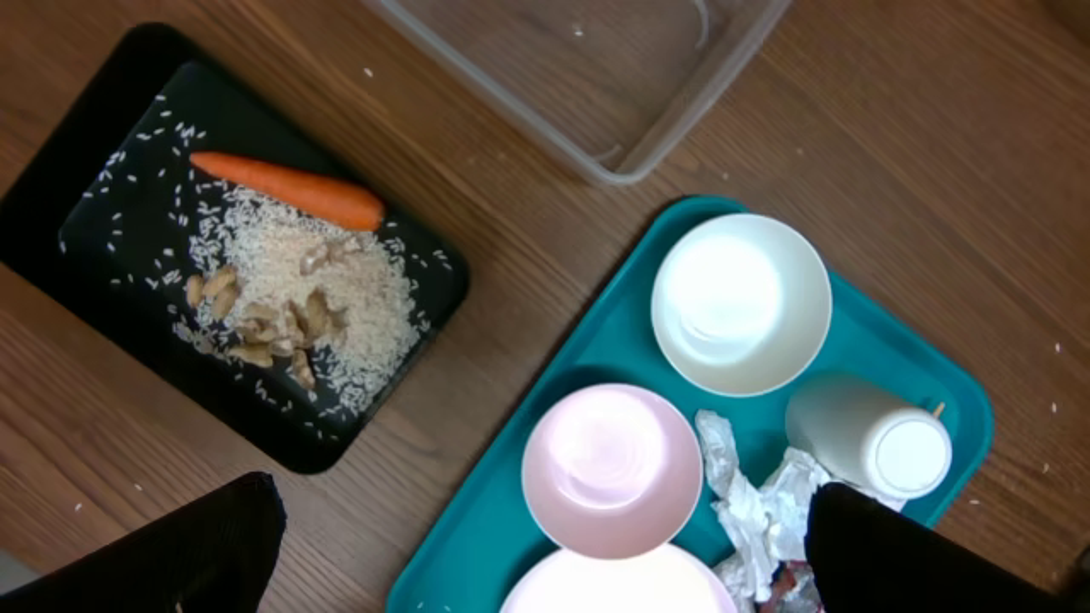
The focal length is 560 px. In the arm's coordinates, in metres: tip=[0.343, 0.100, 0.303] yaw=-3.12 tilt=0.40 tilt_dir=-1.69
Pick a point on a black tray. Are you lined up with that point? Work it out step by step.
Black tray: pixel (51, 215)
Spot straight below the gripper: (520, 329)
Error right in the image ≈ -0.322 m
Error up in the image ≈ 0.079 m
Image right, in the arm's axes = (cos(yaw), sin(yaw)) = (cos(-3.12), sin(-3.12)) = (-1.000, -0.022)
Image up, in the arm's axes = (-sin(yaw), cos(yaw)) = (0.022, -1.000)
Move = error right × image right + error up × image up = -0.322 × (-1.000, -0.022) + 0.079 × (0.022, -1.000) = (0.324, -0.072) m
Goal = tip + move = (0.343, 0.100) + (0.324, -0.072) = (0.667, 0.028) m
Distance to move = √(0.324² + (-0.072)²) = 0.332 m
Lined up (within 0.02 m)? 0.332 ≥ 0.02, so no
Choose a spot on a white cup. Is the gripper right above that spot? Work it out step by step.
White cup: pixel (876, 440)
Spot straight below the gripper: (520, 329)
Error right in the image ≈ 0.213 m
Error up in the image ≈ -0.058 m
Image right, in the arm's axes = (cos(yaw), sin(yaw)) = (cos(-3.12), sin(-3.12)) = (-1.000, -0.022)
Image up, in the arm's axes = (-sin(yaw), cos(yaw)) = (0.022, -1.000)
Move = error right × image right + error up × image up = 0.213 × (-1.000, -0.022) + (-0.058) × (0.022, -1.000) = (-0.214, 0.053) m
Goal = tip + move = (0.343, 0.100) + (-0.214, 0.053) = (0.129, 0.153) m
Distance to move = √((-0.214)² + 0.053²) = 0.220 m
Lined up (within 0.02 m)? 0.220 ≥ 0.02, so no
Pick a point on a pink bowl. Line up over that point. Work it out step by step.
Pink bowl: pixel (610, 460)
Spot straight below the gripper: (520, 329)
Error right in the image ≈ 0.066 m
Error up in the image ≈ -0.095 m
Image right, in the arm's axes = (cos(yaw), sin(yaw)) = (cos(-3.12), sin(-3.12)) = (-1.000, -0.022)
Image up, in the arm's axes = (-sin(yaw), cos(yaw)) = (0.022, -1.000)
Move = error right × image right + error up × image up = 0.066 × (-1.000, -0.022) + (-0.095) × (0.022, -1.000) = (-0.068, 0.094) m
Goal = tip + move = (0.343, 0.100) + (-0.068, 0.094) = (0.275, 0.194) m
Distance to move = √((-0.068)² + 0.094²) = 0.116 m
Lined up already (within 0.02 m)? 0.116 ≥ 0.02, so no
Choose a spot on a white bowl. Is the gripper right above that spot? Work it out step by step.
White bowl: pixel (743, 290)
Spot straight below the gripper: (520, 329)
Error right in the image ≈ 0.159 m
Error up in the image ≈ 0.031 m
Image right, in the arm's axes = (cos(yaw), sin(yaw)) = (cos(-3.12), sin(-3.12)) = (-1.000, -0.022)
Image up, in the arm's axes = (-sin(yaw), cos(yaw)) = (0.022, -1.000)
Move = error right × image right + error up × image up = 0.159 × (-1.000, -0.022) + 0.031 × (0.022, -1.000) = (-0.158, -0.034) m
Goal = tip + move = (0.343, 0.100) + (-0.158, -0.034) = (0.185, 0.066) m
Distance to move = √((-0.158)² + (-0.034)²) = 0.162 m
Lined up (within 0.02 m)? 0.162 ≥ 0.02, so no
